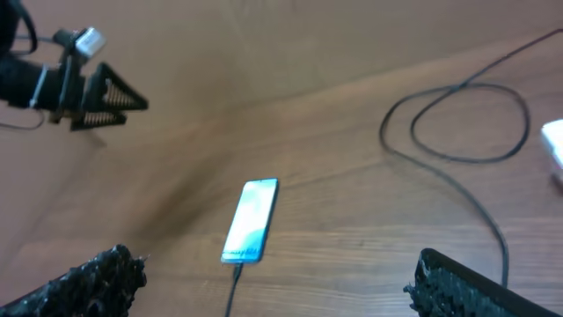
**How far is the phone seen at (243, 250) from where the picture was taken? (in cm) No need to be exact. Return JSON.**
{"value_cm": 47}

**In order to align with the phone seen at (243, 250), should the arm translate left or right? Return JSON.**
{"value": "left"}

